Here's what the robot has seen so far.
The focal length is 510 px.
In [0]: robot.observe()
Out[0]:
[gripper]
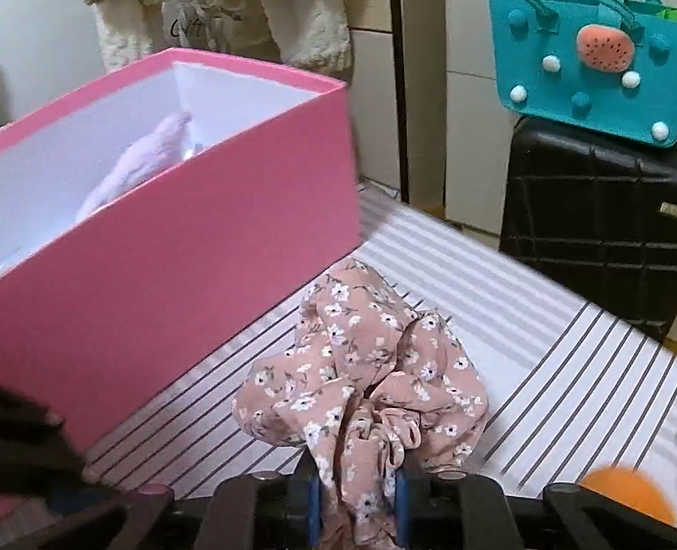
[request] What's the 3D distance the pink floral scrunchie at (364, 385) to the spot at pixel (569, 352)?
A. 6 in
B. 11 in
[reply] A
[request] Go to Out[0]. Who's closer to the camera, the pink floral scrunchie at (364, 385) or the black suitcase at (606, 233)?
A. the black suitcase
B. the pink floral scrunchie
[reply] B
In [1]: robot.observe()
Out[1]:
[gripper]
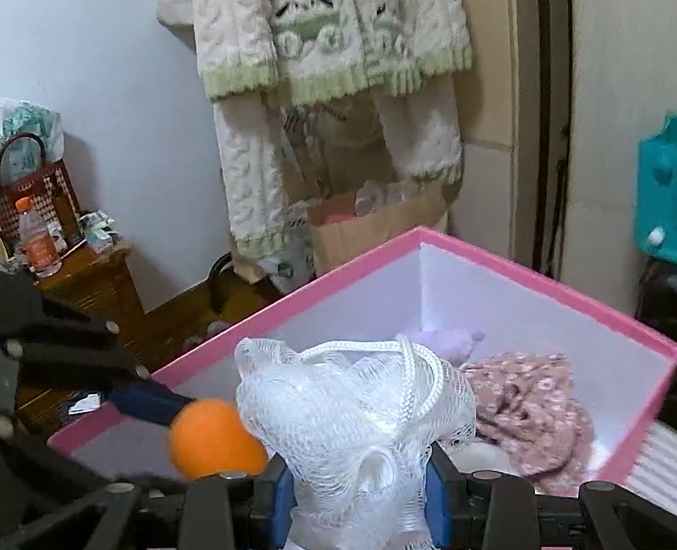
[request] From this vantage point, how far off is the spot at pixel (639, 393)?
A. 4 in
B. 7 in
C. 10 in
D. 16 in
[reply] C
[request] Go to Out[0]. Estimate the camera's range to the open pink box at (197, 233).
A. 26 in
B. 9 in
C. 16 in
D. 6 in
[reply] B
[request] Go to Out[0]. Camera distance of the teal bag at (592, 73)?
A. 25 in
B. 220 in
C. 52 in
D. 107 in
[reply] A
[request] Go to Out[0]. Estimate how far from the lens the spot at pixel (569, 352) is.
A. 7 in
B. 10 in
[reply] B
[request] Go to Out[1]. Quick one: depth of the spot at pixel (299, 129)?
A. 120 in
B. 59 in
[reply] B
